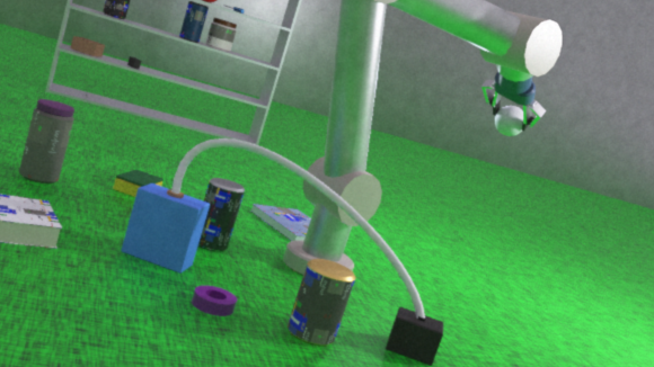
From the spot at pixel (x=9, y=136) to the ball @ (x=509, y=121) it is 3.6 ft.
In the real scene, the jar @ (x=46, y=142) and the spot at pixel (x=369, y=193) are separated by 2.0 ft, point to point.
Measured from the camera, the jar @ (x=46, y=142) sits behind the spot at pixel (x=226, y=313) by 1.0 ft.
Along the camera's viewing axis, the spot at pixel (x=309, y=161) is 8.6 ft out.
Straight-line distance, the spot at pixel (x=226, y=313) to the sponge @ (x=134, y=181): 1.8 ft.
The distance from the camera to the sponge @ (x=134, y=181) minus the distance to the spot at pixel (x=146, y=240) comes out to 1.1 ft.
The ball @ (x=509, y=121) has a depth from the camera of 5.3 ft.
